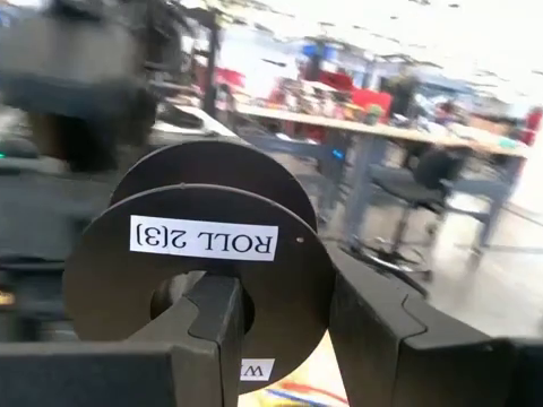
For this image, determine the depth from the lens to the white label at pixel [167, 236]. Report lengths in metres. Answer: 0.087 metres or so.
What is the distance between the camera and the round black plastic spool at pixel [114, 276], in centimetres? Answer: I'd estimate 9.0 centimetres.
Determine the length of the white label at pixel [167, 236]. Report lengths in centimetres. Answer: 3.5 centimetres, roughly.
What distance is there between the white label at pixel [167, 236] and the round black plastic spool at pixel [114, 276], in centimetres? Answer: Close to 1.7 centimetres.
